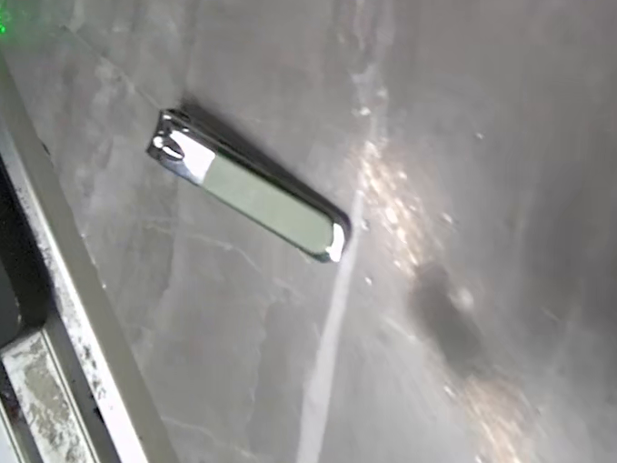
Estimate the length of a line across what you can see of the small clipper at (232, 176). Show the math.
Real span ≈ 5.5 cm
Endpoints: (156, 130), (345, 244)
Span in pixels = √((345 − 156)² + (244 − 130)²) = 221 px
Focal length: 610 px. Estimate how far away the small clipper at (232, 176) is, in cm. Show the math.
Depth = focal length × real span ÷ span in pixels = 610 × 5.5 ÷ 221 = 15.2 cm
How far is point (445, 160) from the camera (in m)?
0.14
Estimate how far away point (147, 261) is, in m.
0.17
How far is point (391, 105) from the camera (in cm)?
14.3
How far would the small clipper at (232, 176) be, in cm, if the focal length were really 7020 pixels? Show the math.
Depth = focal length × real span ÷ span in pixels = 7020 × 5.5 ÷ 221 = 174.7 cm
